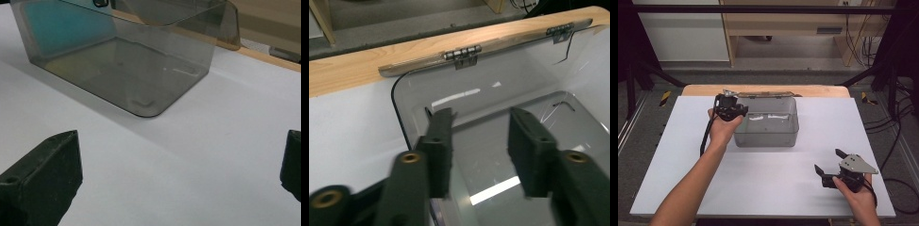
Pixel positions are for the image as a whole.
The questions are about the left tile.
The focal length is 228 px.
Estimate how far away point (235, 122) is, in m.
0.256
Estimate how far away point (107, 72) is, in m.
0.238
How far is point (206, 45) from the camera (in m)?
0.281
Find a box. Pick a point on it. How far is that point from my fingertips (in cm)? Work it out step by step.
Where the fingertips would meet: pixel (179, 138), depth ~ 11.2 cm
Box: pixel (118, 58), depth ~ 21.7 cm
Forward = object depth - fingertip depth = 21.7 - 11.2 = 10.5 cm
Right of the fingertips ~ -5.0 cm
Down from the fingertips ~ -7.1 cm
Distance = sqrt(forward**2 + right**2 + down**2) = sqrt(10.5**2 + (-5.0)**2 + (-7.1)**2) = 13.6 cm
